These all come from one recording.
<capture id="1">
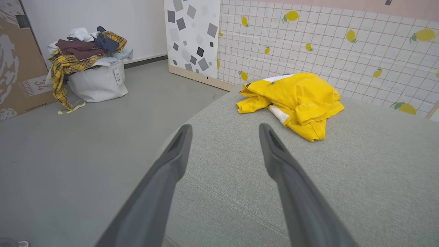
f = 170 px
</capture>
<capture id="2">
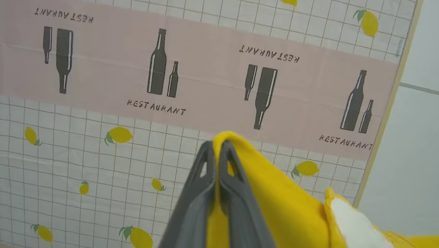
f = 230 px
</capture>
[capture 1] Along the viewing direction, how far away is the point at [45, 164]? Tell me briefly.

Roughly 68.4 cm from the viewpoint.

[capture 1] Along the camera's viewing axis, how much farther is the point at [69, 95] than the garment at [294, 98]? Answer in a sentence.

The point at [69, 95] is farther by 80.9 cm.

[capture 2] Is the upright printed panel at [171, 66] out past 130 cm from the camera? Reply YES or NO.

NO

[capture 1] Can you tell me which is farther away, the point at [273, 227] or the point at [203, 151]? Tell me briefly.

The point at [203, 151].

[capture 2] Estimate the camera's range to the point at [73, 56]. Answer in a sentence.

It's about 60.9 cm away.

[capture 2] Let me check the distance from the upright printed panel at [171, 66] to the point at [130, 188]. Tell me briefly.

Around 39.4 cm, point to point.

